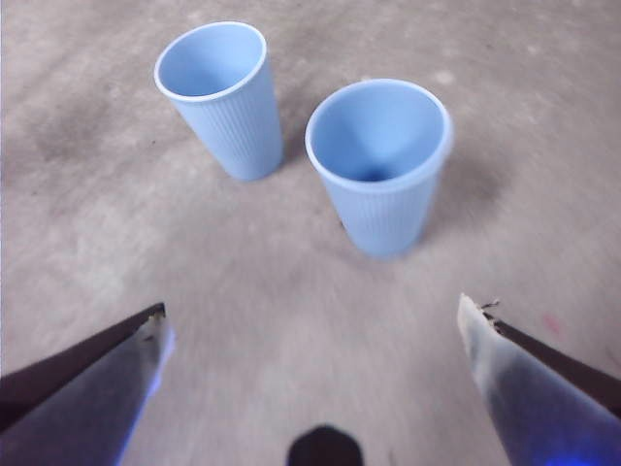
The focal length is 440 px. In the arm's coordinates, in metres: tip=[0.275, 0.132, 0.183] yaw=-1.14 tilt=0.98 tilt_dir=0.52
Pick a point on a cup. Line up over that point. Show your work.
Cup: pixel (212, 72)
Spot straight below the gripper: (347, 428)
Offset right in the image ≈ -0.096 m
Offset up in the image ≈ 0.248 m
Image right, in the arm's axes = (cos(yaw), sin(yaw)) = (cos(-1.14), sin(-1.14)) = (0.418, -0.909)
Image up, in the arm's axes = (-sin(yaw), cos(yaw)) = (0.909, 0.418)
Move = offset right × image right + offset up × image up = -0.096 × (0.418, -0.909) + 0.248 × (0.909, 0.418) = (0.185, 0.191) m
Target = tip + move = (0.275, 0.132) + (0.185, 0.191) = (0.460, 0.323) m
Distance to move = √(0.185² + 0.191²) = 0.266 m
Lined up before moving (within 0.02 m)? 0.266 ≥ 0.02, so no
